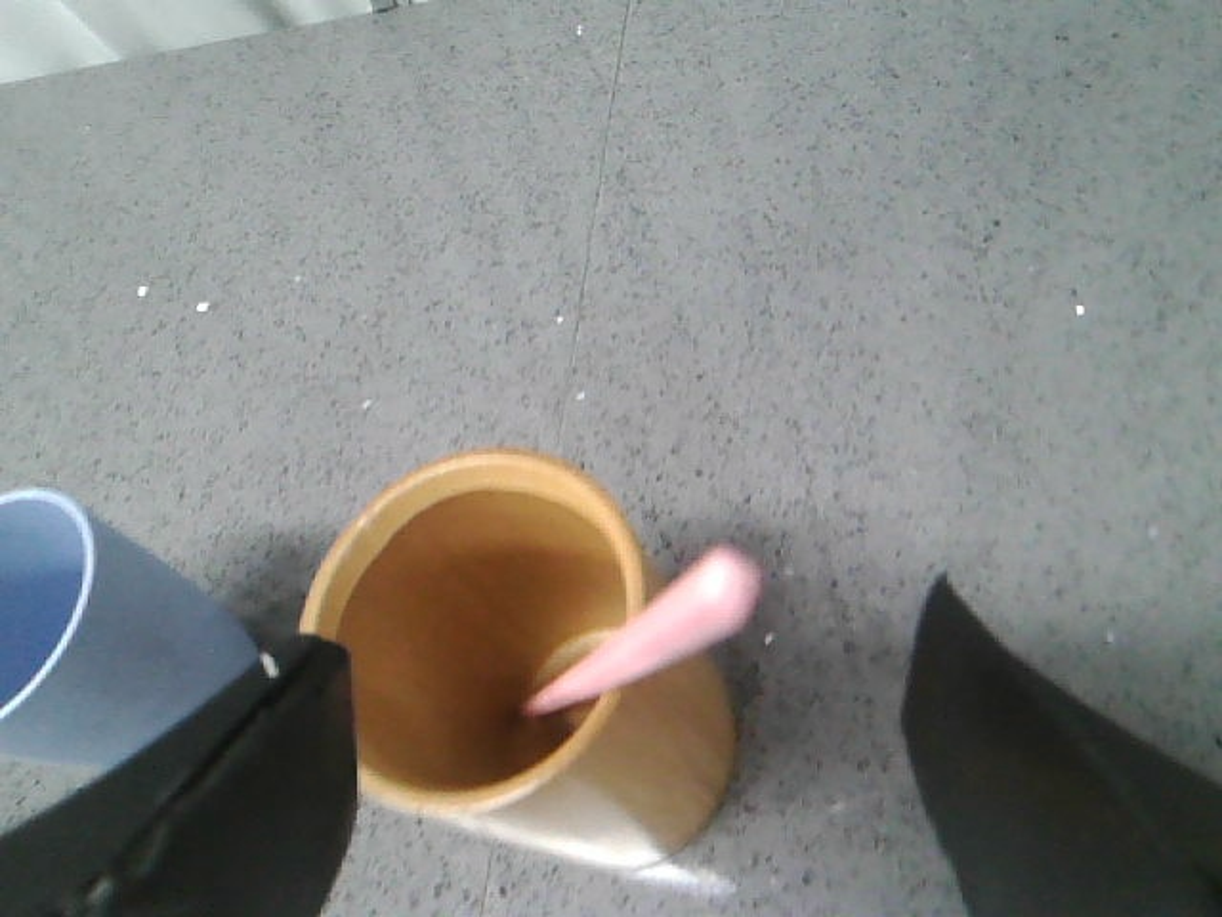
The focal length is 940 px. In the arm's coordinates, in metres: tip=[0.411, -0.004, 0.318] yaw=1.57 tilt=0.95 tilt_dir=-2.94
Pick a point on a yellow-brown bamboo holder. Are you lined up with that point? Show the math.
Yellow-brown bamboo holder: at (518, 652)
Spot straight below the gripper: (824, 893)
Error right in the picture ~ -0.082 m
Error up in the picture ~ 0.068 m
Picture right, in the arm's axes = (cos(yaw), sin(yaw)) = (cos(1.57), sin(1.57)) = (0.001, 1.000)
Picture up, in the arm's axes = (-sin(yaw), cos(yaw)) = (-1.000, 0.001)
Move = error right * picture right + error up * picture up = -0.082 * (0.001, 1.000) + 0.068 * (-1.000, 0.001) = (-0.068, -0.082) m
Goal = tip + move = (0.411, -0.004) + (-0.068, -0.082) = (0.343, -0.086) m
Length of the move = sqrt((-0.068)**2 + (-0.082)**2) = 0.107 m
Lined up (within 0.02 m)? 0.107 >= 0.02, so no
